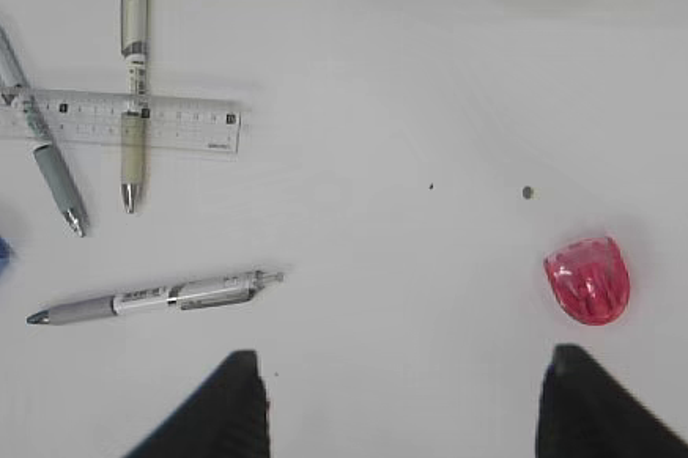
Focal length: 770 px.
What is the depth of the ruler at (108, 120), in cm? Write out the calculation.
Real span: about 2.8 cm
Edges: (107, 143), (111, 93)
Span in pixels = sqrt((111 - 107)^2 + (143 - 93)^2) = 50 px
Depth = focal length * real span / span in pixels = 770 * 2.8 / 50 = 43.1 cm
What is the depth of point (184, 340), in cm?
42.8
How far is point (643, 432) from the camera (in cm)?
9.1
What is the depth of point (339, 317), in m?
0.412
